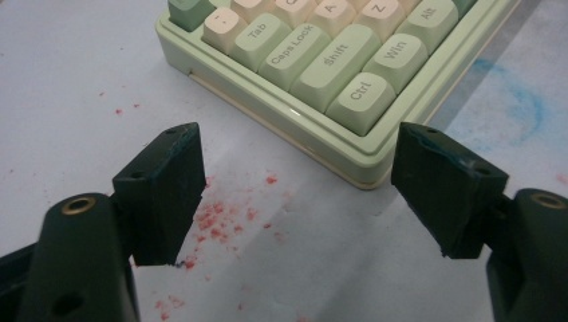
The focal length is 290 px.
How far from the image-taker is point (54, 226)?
64mm

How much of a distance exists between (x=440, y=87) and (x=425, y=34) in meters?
0.022

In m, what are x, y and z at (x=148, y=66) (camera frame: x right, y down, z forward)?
(-0.088, -0.062, 0.188)

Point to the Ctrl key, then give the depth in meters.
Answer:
(361,98), 0.107 meters

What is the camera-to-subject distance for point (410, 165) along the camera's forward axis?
93 millimetres

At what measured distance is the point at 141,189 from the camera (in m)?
0.070

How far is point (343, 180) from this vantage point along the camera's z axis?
126mm

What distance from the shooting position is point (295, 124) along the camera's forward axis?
0.119m

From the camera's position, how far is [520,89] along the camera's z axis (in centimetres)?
12.6

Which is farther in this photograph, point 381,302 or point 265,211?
point 265,211

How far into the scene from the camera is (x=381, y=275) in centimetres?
10.6

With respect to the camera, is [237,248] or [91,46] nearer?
[237,248]

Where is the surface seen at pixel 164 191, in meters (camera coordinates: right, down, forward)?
(-0.031, 0.008, 0.076)

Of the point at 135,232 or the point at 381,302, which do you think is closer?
the point at 135,232

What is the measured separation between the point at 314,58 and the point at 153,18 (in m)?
0.151

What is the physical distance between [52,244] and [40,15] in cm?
28.5

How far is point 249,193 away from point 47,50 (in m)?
0.213

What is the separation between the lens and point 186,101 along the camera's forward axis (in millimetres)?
167
